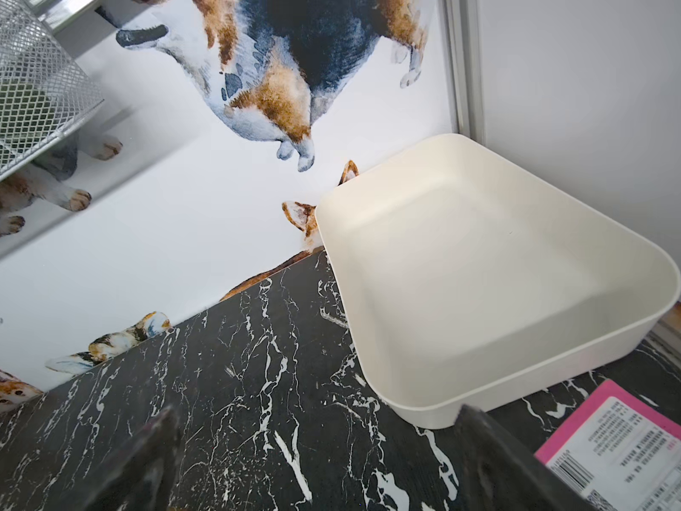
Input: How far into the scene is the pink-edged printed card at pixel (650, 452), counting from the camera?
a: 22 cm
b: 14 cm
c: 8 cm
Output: a
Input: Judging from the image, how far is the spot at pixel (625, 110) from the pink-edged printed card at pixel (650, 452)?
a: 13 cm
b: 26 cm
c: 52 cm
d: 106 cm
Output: b
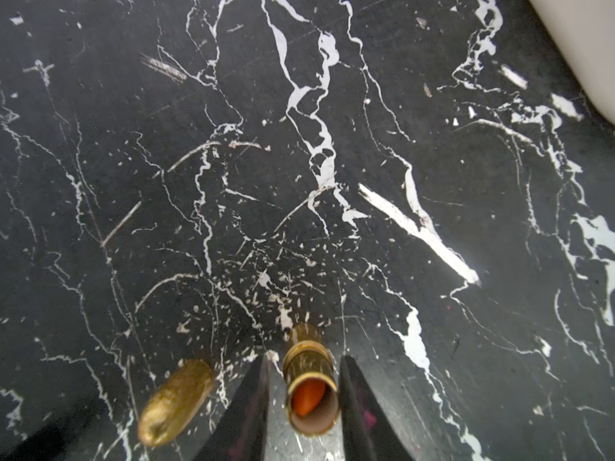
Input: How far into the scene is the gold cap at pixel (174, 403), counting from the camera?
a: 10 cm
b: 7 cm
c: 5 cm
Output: a
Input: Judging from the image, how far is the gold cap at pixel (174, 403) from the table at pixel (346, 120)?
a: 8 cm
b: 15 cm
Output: b
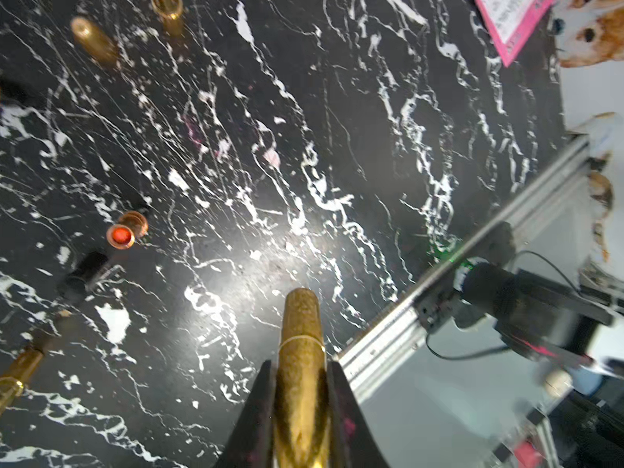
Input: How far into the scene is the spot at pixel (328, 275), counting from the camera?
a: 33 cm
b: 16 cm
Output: a
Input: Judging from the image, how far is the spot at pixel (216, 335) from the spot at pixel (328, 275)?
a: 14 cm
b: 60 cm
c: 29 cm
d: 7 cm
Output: a
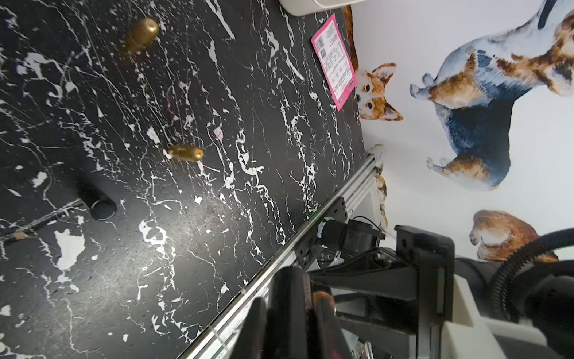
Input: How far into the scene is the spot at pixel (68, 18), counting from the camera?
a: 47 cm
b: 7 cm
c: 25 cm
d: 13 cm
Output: c
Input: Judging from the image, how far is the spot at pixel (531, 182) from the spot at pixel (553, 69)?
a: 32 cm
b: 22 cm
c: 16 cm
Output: b
